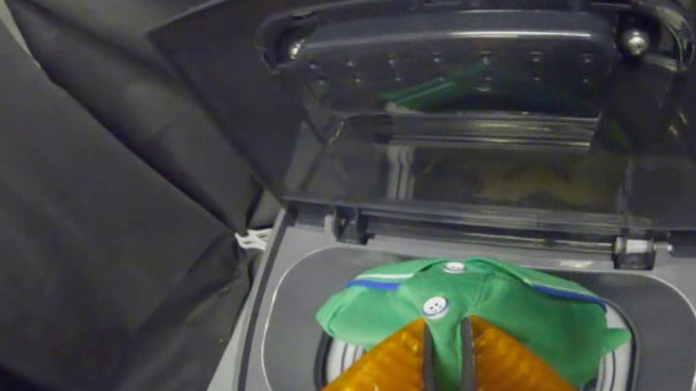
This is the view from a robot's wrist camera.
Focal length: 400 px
the surface at (286,222) minus the surface at (416,18) depth (centimetres): 23
the surface at (694,231) distance from lens (centimetres): 20
depth of the surface at (206,212) (centimetres): 111
the surface at (483,348) or the surface at (678,152) farther away: surface at (678,152)
